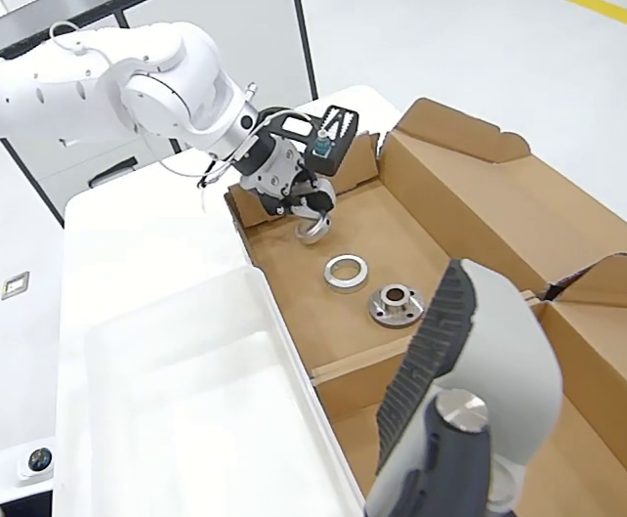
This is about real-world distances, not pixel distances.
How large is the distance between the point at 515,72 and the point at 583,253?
185.6 centimetres

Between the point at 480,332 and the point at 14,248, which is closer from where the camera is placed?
the point at 480,332

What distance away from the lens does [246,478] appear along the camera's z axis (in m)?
0.423

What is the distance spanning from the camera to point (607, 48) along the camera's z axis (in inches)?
83.12

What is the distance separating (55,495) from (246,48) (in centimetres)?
93.5

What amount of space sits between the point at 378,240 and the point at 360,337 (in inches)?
5.68

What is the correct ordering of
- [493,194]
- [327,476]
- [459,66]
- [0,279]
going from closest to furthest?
[327,476] → [493,194] → [0,279] → [459,66]

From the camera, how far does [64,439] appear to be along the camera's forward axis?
0.471 metres

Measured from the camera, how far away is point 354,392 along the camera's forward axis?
1.416 ft

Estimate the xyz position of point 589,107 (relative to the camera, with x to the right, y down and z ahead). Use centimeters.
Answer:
(97.5, -54.3, 188.6)

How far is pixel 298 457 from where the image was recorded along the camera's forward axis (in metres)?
0.431

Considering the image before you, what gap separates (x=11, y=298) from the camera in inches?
66.40

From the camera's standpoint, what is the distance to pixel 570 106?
1.912m

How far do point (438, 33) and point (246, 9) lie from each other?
177.9 cm

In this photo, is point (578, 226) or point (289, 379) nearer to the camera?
point (289, 379)

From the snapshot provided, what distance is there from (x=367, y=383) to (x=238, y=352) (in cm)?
15.8

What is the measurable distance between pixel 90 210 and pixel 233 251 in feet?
1.146

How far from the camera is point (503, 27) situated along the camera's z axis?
2.393m

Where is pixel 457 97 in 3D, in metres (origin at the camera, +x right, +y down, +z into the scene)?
(0.571, -0.664, 2.098)

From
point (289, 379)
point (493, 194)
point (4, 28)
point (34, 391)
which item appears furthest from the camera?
point (34, 391)

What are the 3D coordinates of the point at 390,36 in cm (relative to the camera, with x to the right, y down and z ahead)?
(37.2, -114.9, 257.9)

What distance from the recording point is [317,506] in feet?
1.312
